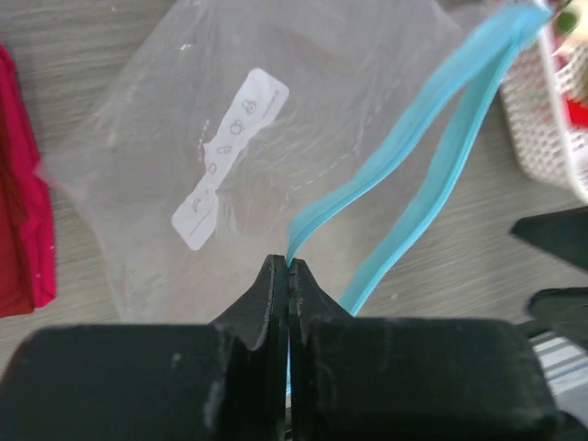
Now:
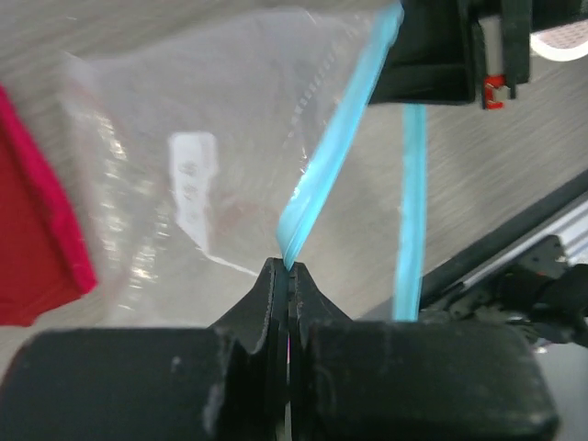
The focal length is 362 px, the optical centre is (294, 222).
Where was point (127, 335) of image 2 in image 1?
on the gripper
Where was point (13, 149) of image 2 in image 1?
[2, 137]
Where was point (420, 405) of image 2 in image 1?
on the gripper
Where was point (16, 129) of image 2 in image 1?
[13, 114]
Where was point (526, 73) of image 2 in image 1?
moved
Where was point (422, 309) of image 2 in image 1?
hidden
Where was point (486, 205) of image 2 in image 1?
[479, 311]
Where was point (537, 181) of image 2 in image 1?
hidden
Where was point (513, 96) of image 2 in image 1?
moved
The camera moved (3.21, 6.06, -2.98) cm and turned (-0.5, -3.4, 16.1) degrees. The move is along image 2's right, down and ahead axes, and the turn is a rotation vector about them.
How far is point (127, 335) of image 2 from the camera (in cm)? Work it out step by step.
In image 1: it moves with the camera, so can't triangulate
Depth by eye: about 3.3 cm
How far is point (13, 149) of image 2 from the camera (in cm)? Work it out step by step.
In image 1: (2, 137)
Lens distortion: small
Corrected for the turn = (2, 137) rotated by (0.5, 3.4, -16.1) degrees = (24, 215)
Parallax in y = 215 - 149 = 66 px
Pixels from centre = 215 - 222 = -7 px
Depth = (focal length * move down - pixels from centre * move ahead) / parallax = (362 * 6.06 - (-7) * (-2.98)) / 66 = (2193.72 - 20.86) / 66 = 2172.86 / 66 = 32.9 cm
